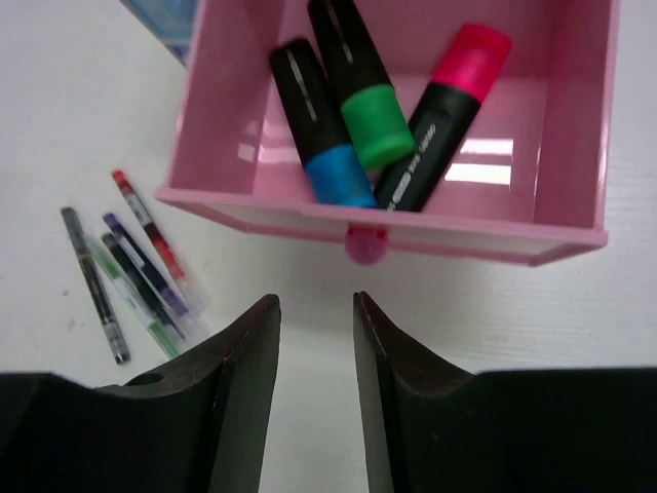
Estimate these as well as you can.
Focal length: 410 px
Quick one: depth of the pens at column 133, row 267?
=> Approx. 31.4 centimeters.
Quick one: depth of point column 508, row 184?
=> Approx. 18.8 centimeters.
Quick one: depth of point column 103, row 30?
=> Approx. 36.7 centimeters.
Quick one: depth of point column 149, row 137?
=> Approx. 33.7 centimeters.
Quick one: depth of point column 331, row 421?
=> Approx. 27.0 centimeters.
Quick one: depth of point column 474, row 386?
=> Approx. 3.3 centimeters.
